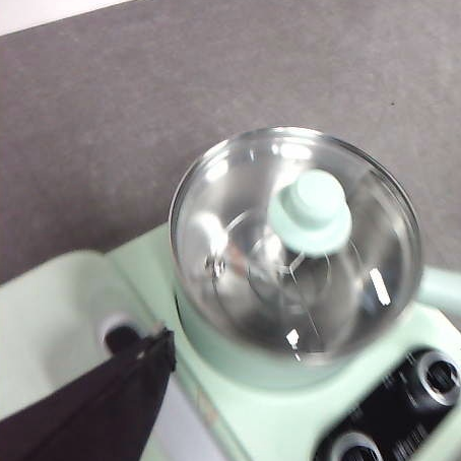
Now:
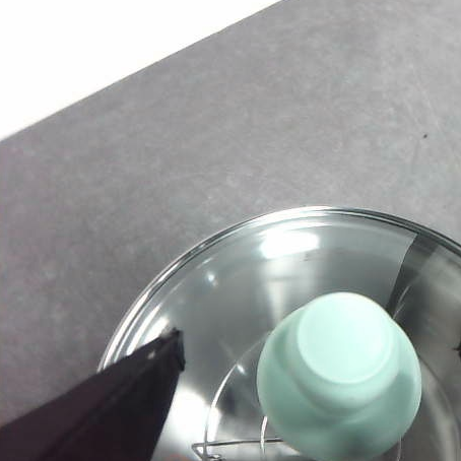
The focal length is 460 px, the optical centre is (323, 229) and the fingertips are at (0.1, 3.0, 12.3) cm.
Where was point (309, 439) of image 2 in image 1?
[290, 238]
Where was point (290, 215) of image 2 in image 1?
[296, 132]
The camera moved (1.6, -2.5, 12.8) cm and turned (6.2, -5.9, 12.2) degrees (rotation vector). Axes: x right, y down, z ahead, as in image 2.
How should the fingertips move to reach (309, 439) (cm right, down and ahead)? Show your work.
Match in image 1: (290, 238)
Lens distortion: small
Corrected for the turn = (290, 238) rotated by (-6.2, 5.9, -12.2) degrees = (345, 289)
Parallax in y = 289 − 439 = -150 px
Pixels from centre = 289 − 229 = 60 px
Depth = (focal length × move down − pixels from centre × move ahead) / parallax = (460 × (-2.5) − 60 × 12.8) / (-150) = (-1150 − 768) / (-150) = -1918 / (-150) = 12.8 cm
Right of the camera = (x − centre x) × depth / focal length = (309 − 323) × 12.8 / 460 = -0.4 cm
Down from the camera = (y − centre y) × depth / focal length = (439 − 229) × 12.8 / 460 = 5.8 cm
Offset = (right, down, depth) − fingertips = (-0.4, 5.8, 12.8) − (0.1, 3.0, 12.3) = (-0.5, 2.8, 0.5) cm
Between the fingers? no
